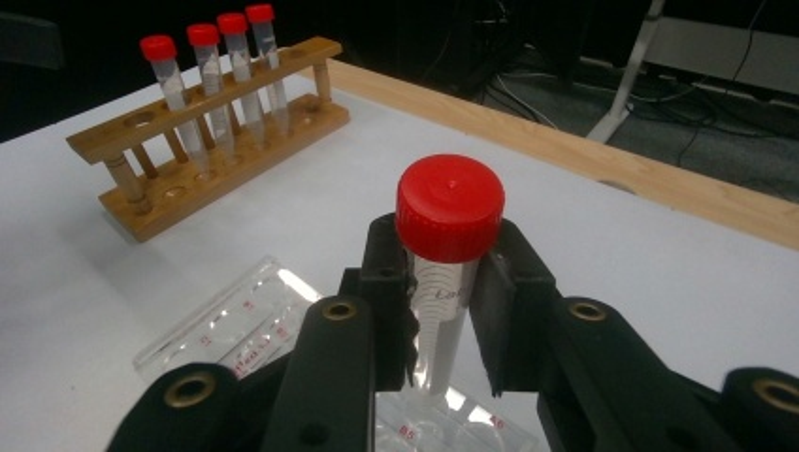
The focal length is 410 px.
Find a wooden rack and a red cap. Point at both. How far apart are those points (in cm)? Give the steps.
Wooden rack: at (157, 196), depth ≈ 34.7 cm
Red cap: at (451, 193), depth ≈ 6.9 cm
Difference across the image ≈ 21.5 cm
Depth difference = 34.7 − 6.9 = 27.8 cm
Distance = √(difference across the image² + depth difference²) = √(21.5² + 27.8²) = 35.1 cm
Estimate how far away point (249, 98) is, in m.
0.359
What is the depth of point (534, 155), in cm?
43.8
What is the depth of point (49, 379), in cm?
24.7
